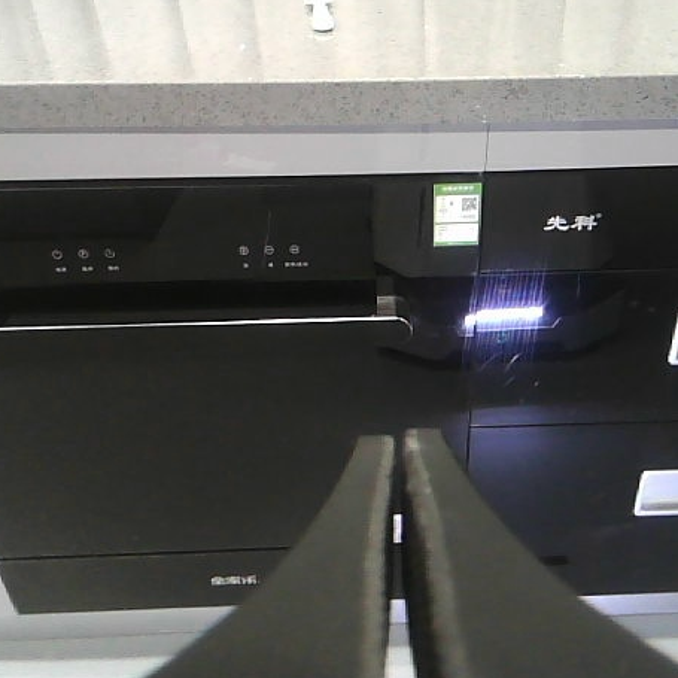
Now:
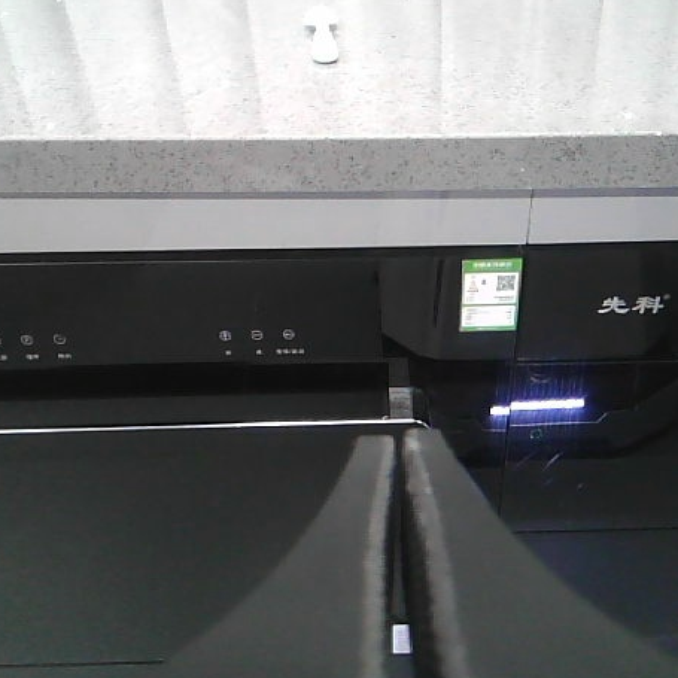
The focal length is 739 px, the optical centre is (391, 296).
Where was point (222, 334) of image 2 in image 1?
[241, 249]
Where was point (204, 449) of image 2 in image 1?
[226, 347]
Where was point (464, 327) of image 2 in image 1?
[436, 242]
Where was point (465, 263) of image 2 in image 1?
[436, 186]
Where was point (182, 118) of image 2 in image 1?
[208, 69]
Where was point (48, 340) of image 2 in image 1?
[100, 254]
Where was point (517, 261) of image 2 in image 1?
[478, 185]
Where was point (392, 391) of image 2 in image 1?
[379, 298]
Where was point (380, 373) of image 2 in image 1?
[369, 287]
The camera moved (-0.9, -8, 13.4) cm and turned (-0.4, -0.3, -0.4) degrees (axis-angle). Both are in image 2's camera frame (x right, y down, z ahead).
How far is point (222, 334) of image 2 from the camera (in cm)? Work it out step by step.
Match in image 1: (241, 249)
Lens distortion: small
Without the rotation = (241, 249) rotated by (0.4, 0.3, 0.4) degrees = (245, 243)
Shift in y = 243 - 334 = -91 px
Pixels from centre = 243 - 296 = -53 px
Depth = (focal length * move down - pixels from centre * move ahead) / shift = (739 * (-8) - (-53) * 13.4) / (-91) = (-5912 - (-710.2)) / (-91) = -5201.8 / (-91) = 57.2 cm
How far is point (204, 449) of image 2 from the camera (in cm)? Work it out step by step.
Match in image 1: (226, 347)
Lens distortion: small
Without the rotation = (226, 347) rotated by (0.4, 0.3, 0.4) degrees = (230, 341)
Shift in y = 341 - 449 = -108 px
Pixels from centre = 341 - 296 = 45 px
Depth = (focal length * move down - pixels from centre * move ahead) / shift = (739 * (-8) - 45 * 13.4) / (-108) = (-5912 - 603) / (-108) = -6515 / (-108) = 60.3 cm
